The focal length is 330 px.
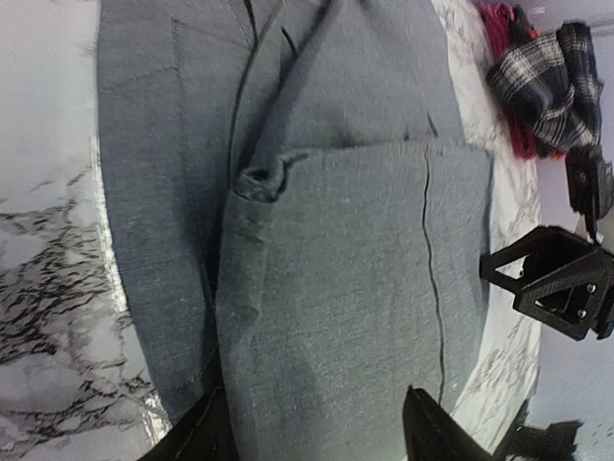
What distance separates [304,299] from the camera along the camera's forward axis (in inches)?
5.23

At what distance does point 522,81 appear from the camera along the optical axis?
0.997 feet

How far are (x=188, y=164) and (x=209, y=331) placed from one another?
6.5 centimetres

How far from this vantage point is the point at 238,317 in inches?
4.47

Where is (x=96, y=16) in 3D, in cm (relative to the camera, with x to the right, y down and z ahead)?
(-8.4, -8.6, 9.6)

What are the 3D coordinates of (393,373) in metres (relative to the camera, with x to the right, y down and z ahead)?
(0.046, 0.077, 0.164)

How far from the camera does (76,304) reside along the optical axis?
0.312ft

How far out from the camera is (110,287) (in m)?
0.104

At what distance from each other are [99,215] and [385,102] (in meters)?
0.152

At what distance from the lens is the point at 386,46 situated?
0.591ft

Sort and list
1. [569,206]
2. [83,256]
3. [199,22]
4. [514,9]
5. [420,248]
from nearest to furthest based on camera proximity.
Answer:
1. [83,256]
2. [199,22]
3. [420,248]
4. [514,9]
5. [569,206]

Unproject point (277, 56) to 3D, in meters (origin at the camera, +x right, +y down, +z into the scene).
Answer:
(-0.014, -0.078, 0.136)

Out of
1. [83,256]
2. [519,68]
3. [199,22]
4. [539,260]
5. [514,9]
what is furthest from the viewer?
[514,9]

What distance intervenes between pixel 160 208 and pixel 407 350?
0.480 ft

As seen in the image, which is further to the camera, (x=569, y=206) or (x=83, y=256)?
(x=569, y=206)

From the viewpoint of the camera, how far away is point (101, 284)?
10.2 centimetres

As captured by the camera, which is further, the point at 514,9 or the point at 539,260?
the point at 514,9

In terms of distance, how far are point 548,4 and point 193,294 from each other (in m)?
0.675

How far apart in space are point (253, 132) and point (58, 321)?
0.105 m

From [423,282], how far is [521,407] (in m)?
0.557

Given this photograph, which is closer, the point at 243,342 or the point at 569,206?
the point at 243,342

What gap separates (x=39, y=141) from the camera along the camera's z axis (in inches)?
3.43

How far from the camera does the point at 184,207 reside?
119 mm
